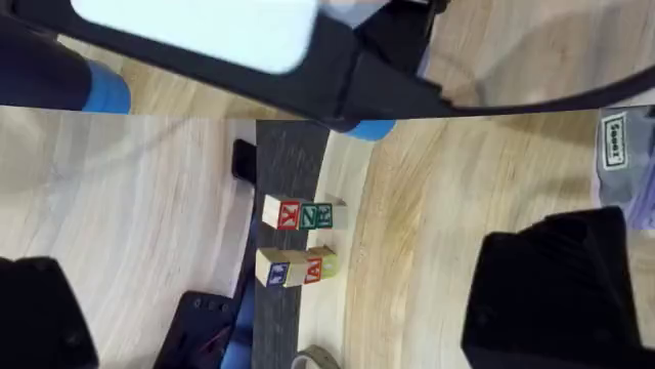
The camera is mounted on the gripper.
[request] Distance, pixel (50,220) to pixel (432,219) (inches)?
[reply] 15.7 in
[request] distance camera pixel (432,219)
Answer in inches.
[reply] 14.1 in
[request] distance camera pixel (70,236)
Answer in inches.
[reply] 15.6 in
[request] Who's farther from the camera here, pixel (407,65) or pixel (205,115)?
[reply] pixel (205,115)
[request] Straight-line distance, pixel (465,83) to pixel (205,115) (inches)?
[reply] 10.4 in
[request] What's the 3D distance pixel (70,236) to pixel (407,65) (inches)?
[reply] 15.1 in
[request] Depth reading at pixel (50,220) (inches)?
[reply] 15.7 in
